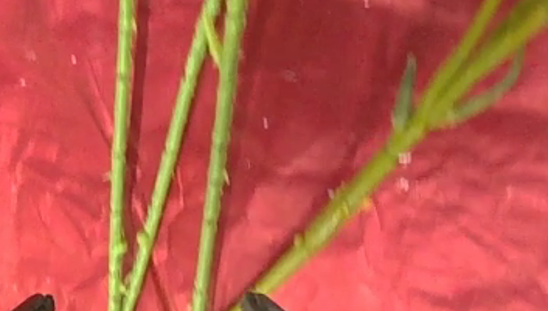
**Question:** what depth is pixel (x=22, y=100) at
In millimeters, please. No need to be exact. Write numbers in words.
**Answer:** Two hundred fifty-four millimetres.

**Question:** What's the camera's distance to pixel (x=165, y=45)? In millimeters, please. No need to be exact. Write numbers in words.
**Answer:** Two hundred twenty-four millimetres.

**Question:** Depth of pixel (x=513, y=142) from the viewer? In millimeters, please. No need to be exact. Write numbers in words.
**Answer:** One hundred ninety-seven millimetres.

